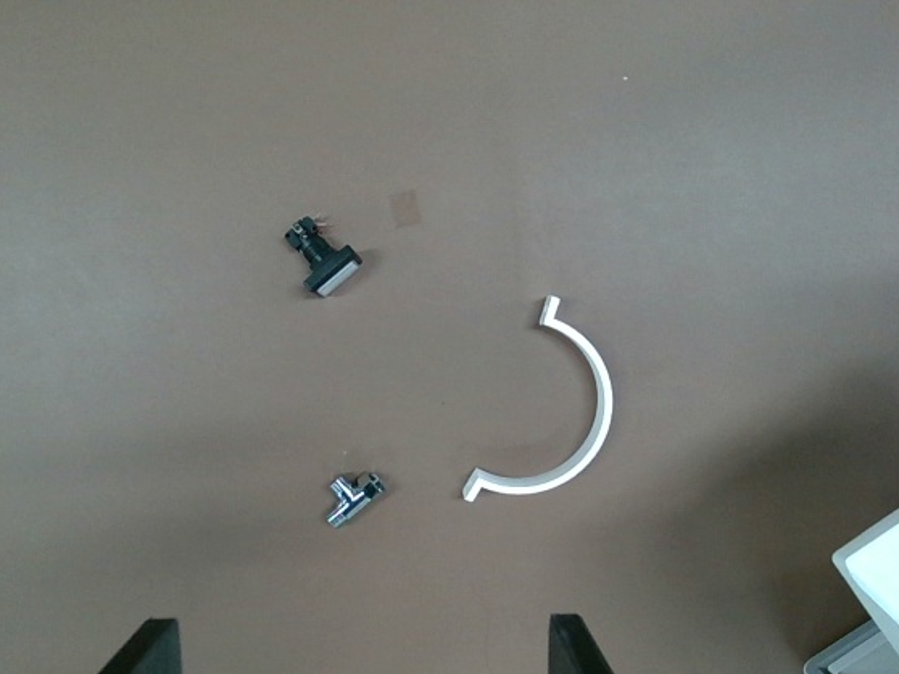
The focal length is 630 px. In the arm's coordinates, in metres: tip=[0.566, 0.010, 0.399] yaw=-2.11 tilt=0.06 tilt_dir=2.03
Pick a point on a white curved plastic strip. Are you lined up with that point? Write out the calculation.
White curved plastic strip: at (561, 474)
Going straight down, the gripper lands at: (412, 399)
Offset right in the image ≈ 0.132 m
Offset up in the image ≈ -0.068 m
Image right, in the arm's axes = (cos(yaw), sin(yaw)) = (cos(-2.11), sin(-2.11)) = (-0.513, -0.858)
Image up, in the arm's axes = (-sin(yaw), cos(yaw)) = (0.858, -0.513)
Move = offset right × image right + offset up × image up = 0.132 × (-0.513, -0.858) + (-0.068) × (0.858, -0.513) = (-0.126, -0.078) m
Target = tip + move = (0.566, 0.010) + (-0.126, -0.078) = (0.440, -0.068) m
Distance to move = √((-0.126)² + (-0.078)²) = 0.148 m
Lined up (within 0.02 m)? 0.148 ≥ 0.02, so no
